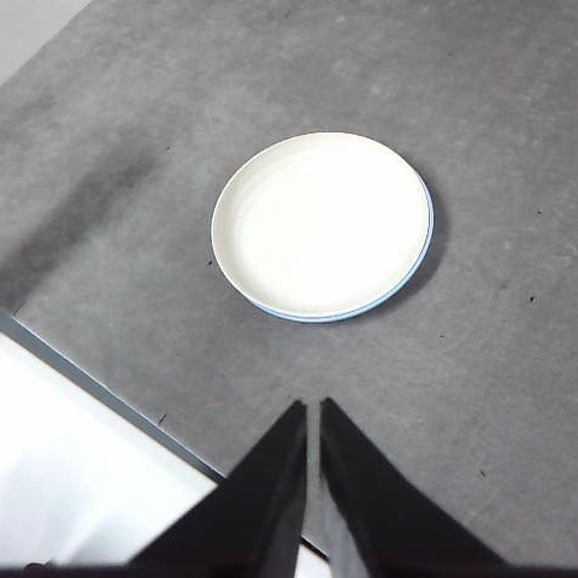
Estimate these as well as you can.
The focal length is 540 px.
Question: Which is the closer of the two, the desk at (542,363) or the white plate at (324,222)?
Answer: desk

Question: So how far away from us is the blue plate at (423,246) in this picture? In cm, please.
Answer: 47

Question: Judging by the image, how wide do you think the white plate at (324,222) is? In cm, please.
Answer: 21

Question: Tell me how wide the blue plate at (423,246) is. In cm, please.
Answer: 20

